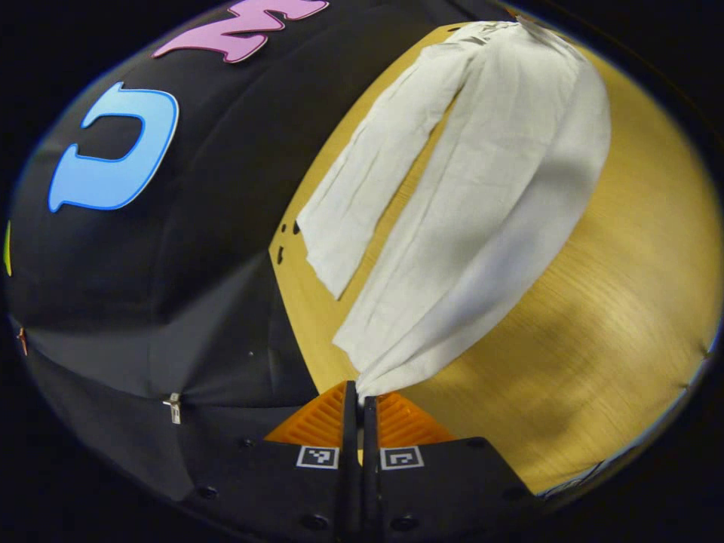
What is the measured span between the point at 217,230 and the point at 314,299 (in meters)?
0.331

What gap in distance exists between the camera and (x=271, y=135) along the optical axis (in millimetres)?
417

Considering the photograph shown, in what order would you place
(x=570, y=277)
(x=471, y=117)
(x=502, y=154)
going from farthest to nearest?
(x=471, y=117), (x=502, y=154), (x=570, y=277)

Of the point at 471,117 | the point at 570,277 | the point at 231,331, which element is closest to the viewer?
the point at 570,277

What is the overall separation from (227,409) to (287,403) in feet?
0.567

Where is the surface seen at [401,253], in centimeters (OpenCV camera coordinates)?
(3.8, -1.9, 22.6)

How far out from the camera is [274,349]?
0.615m

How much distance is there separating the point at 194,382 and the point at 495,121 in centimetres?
80.1

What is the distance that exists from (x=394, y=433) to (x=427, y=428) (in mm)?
15

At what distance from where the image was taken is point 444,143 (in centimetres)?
21.1

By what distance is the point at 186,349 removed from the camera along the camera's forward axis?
47.7 cm

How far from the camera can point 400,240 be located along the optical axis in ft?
0.768

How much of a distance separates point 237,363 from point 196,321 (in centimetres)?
17.0

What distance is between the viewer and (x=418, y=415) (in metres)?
0.091

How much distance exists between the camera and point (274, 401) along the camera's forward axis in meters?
0.537

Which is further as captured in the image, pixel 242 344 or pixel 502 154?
pixel 242 344

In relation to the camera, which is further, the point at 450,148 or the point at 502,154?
the point at 450,148

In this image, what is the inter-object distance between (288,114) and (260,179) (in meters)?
0.183

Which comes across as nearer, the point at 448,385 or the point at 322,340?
the point at 448,385

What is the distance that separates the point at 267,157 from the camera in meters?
0.454

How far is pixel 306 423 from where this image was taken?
0.276 ft

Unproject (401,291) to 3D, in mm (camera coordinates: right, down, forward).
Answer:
(36, 21, 219)

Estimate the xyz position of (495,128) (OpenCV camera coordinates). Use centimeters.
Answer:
(12.4, -15.3, 16.3)
